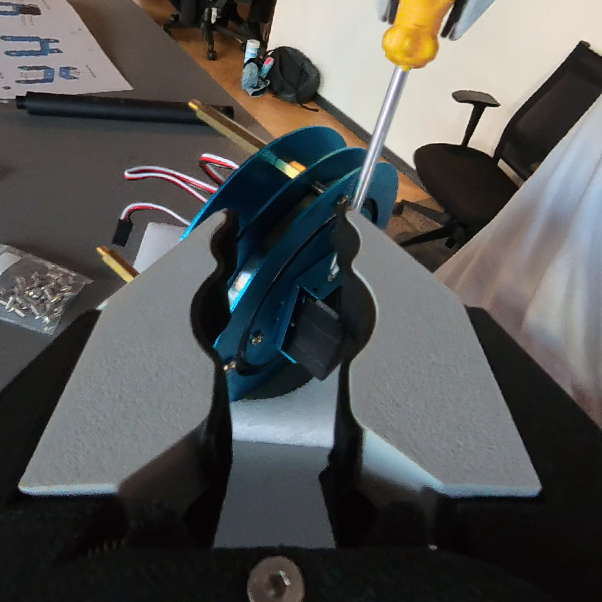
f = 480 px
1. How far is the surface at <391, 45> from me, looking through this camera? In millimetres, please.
The surface at <391, 45> has a depth from the camera of 131 mm.
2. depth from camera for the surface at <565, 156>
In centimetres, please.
Seen from the camera, the surface at <565, 156> lies at a depth of 33.8 cm.
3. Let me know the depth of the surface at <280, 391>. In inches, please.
The camera is separated from the surface at <280, 391> by 9.0 in.
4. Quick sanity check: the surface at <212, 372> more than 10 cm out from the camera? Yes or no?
No
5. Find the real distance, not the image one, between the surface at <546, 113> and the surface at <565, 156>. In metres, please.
The surface at <546, 113> and the surface at <565, 156> sit about 1.885 m from each other.
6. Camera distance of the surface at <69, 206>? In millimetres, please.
In camera coordinates, the surface at <69, 206> has a depth of 282 mm.
